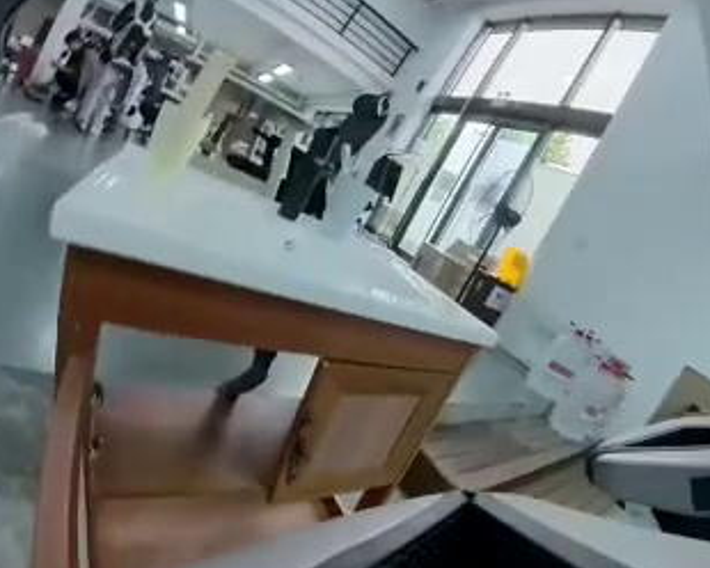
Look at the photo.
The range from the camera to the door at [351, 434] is 534 millimetres.
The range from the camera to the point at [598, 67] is 3286 millimetres.
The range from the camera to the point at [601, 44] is 3280 millimetres.
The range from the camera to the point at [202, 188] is 550 millimetres.
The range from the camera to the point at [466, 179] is 4444 millimetres.
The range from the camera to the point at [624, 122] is 2585 millimetres.
